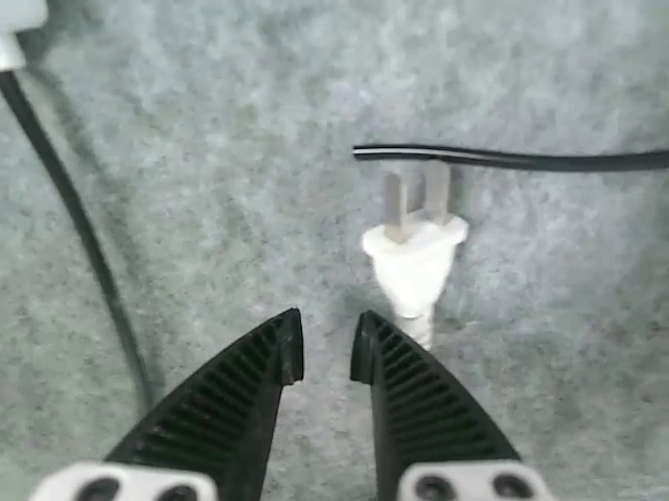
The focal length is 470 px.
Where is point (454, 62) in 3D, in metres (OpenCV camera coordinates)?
(0.024, -0.042, 0.105)

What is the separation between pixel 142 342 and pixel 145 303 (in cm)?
1.6

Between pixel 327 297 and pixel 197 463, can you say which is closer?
pixel 197 463

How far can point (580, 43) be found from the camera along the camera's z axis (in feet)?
0.331

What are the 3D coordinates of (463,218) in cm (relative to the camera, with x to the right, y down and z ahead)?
(3.1, -0.8, 12.2)

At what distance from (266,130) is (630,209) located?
92 millimetres

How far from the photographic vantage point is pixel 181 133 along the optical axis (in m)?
0.119

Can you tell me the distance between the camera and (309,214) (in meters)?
0.126

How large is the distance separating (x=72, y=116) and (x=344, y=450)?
134mm

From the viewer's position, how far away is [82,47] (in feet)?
0.366

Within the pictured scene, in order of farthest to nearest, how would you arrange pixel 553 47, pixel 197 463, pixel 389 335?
1. pixel 389 335
2. pixel 553 47
3. pixel 197 463

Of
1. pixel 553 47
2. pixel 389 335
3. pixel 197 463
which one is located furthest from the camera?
pixel 389 335

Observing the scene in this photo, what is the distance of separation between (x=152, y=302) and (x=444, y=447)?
0.327 ft

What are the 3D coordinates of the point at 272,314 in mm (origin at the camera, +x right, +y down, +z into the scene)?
(-22, 19, 142)

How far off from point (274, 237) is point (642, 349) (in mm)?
110

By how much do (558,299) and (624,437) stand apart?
0.060 meters

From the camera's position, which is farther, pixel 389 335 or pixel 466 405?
pixel 389 335

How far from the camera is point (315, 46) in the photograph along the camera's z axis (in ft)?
0.349

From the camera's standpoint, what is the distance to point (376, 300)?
13.6 centimetres

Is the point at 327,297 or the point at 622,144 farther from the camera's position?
the point at 327,297

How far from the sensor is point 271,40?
10.7cm

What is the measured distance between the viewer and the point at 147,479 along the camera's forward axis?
0.237 ft

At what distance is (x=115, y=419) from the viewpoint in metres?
0.169
